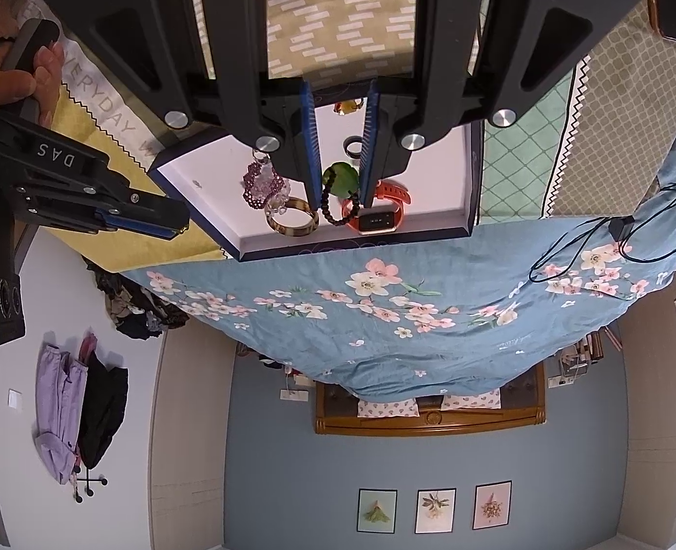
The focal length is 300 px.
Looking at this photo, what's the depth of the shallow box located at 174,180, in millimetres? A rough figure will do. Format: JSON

{"result_mm": 276}

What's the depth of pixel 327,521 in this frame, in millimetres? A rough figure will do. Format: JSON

{"result_mm": 1791}

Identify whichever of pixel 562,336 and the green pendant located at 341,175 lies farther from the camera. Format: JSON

{"result": "pixel 562,336"}

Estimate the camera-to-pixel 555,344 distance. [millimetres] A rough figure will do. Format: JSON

{"result_mm": 1111}

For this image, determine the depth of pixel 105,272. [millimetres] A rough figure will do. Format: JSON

{"result_mm": 1263}

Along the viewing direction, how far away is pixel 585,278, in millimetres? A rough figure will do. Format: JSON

{"result_mm": 627}

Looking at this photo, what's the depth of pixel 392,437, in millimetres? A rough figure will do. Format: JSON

{"result_mm": 2011}

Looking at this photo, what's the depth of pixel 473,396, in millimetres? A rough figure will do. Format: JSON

{"result_mm": 1767}

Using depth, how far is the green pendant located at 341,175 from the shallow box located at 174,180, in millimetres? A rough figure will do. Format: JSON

{"result_mm": 240}

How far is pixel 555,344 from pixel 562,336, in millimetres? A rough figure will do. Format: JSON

{"result_mm": 160}

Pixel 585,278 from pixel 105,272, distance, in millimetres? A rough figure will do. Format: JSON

{"result_mm": 2051}

